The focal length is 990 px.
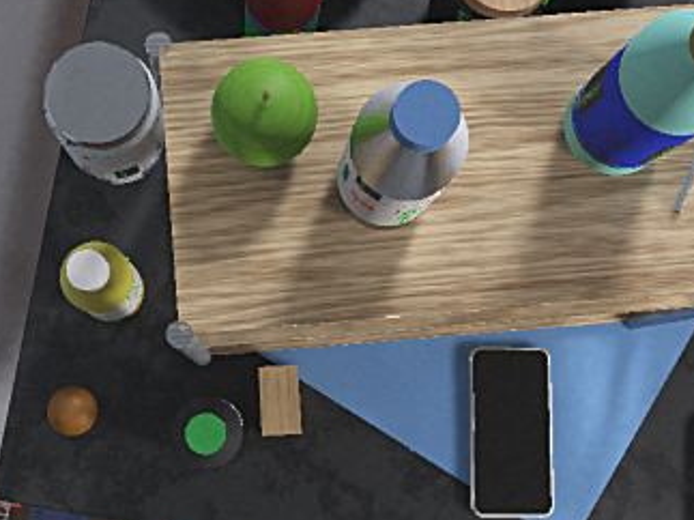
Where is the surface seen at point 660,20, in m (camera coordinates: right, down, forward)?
(0.152, -0.116, 0.500)

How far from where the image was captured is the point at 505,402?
861mm

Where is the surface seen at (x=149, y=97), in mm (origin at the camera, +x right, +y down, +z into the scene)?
(-151, -124, 752)

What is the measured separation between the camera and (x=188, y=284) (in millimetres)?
565

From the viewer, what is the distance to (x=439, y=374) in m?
0.867

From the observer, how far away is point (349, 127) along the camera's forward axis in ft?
1.927

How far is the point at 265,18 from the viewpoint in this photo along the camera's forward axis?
0.759 metres

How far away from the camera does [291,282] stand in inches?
22.49

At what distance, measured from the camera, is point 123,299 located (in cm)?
76.1

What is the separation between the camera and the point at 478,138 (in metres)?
0.594

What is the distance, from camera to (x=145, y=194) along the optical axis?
86.4 centimetres
